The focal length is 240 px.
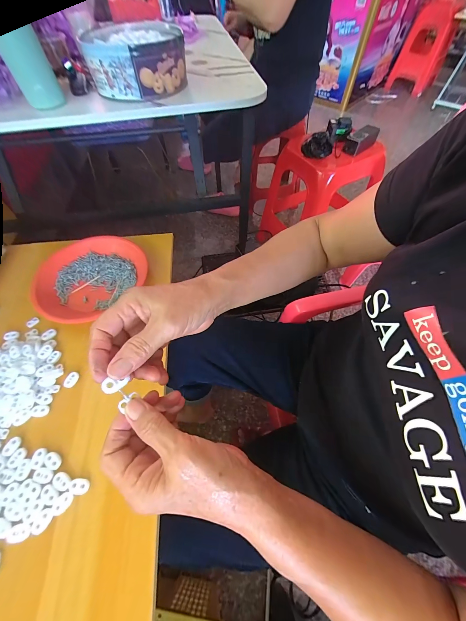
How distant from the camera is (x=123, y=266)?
452 millimetres

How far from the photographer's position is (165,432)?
18.3cm

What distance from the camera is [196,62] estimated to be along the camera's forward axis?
0.617 metres

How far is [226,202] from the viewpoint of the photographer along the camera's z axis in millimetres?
672

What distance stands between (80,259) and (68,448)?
0.336 metres

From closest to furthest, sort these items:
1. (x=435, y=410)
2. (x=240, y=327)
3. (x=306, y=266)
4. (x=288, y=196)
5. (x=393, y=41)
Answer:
(x=435, y=410), (x=306, y=266), (x=240, y=327), (x=288, y=196), (x=393, y=41)

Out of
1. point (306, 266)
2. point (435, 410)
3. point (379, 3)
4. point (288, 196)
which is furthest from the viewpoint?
point (379, 3)

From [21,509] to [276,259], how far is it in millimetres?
422

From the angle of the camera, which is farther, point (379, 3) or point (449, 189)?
point (379, 3)

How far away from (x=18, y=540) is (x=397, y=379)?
0.424 metres

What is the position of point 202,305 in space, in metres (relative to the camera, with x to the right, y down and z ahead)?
(-0.030, -0.005, 0.234)

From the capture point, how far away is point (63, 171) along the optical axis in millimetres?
1115

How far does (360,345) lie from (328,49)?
2450mm

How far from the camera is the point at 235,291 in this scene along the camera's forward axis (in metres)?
0.274

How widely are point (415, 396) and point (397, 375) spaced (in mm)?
21

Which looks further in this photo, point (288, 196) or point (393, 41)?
point (393, 41)

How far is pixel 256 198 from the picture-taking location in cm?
124.0

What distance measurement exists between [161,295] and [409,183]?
257mm

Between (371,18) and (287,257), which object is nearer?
(287,257)

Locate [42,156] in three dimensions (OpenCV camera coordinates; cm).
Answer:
(-84.7, -68.6, 106.0)

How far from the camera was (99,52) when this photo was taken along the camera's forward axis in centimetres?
42.6

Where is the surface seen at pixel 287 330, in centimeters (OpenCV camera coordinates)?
(10.9, 3.9, 47.1)

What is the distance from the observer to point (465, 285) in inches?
6.51
